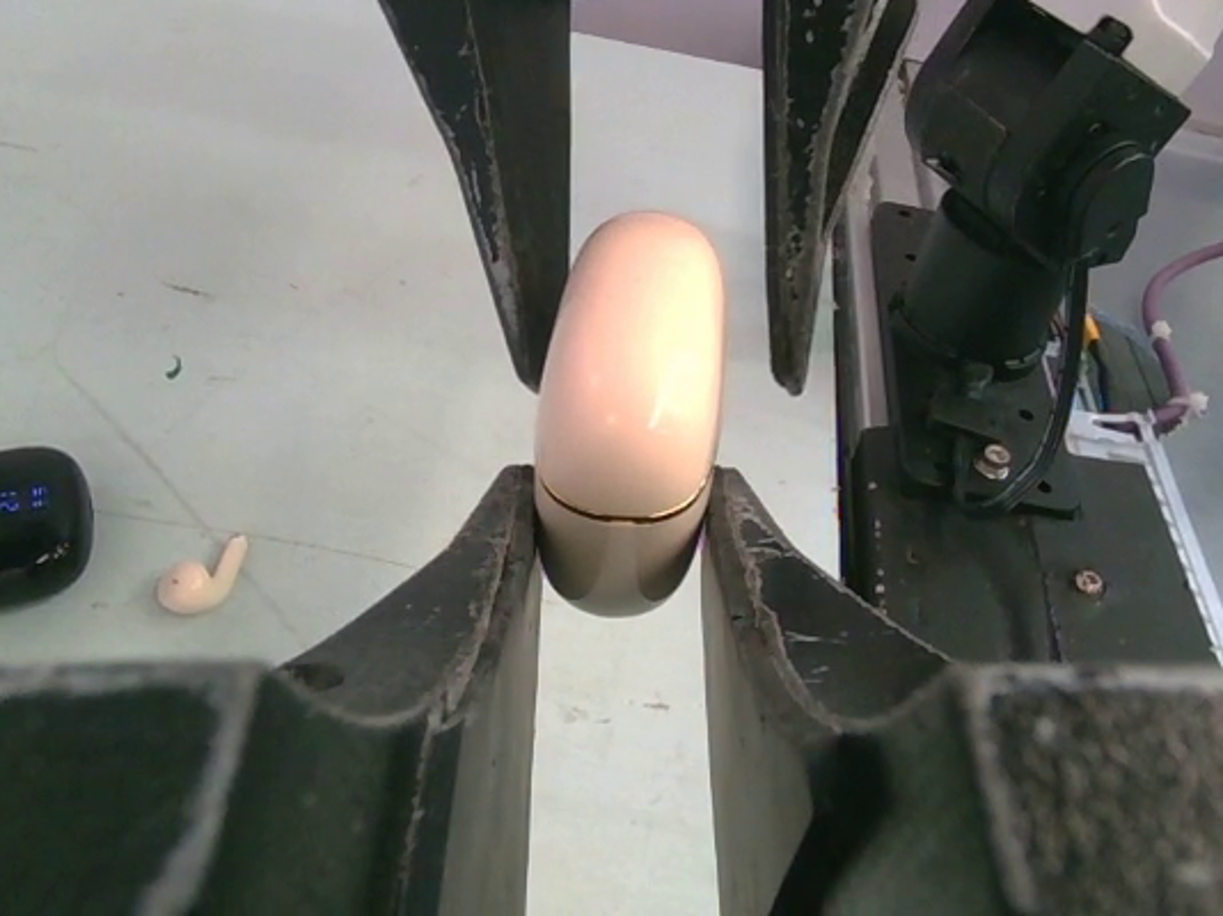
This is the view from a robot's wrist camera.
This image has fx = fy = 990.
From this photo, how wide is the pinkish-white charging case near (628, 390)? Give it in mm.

22 mm

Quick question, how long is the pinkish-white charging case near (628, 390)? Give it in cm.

5.3 cm

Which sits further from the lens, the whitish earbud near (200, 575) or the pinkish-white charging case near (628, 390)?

the whitish earbud

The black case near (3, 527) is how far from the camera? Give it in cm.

27.8 cm

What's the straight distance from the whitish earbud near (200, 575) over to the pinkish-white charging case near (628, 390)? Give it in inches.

8.9 in

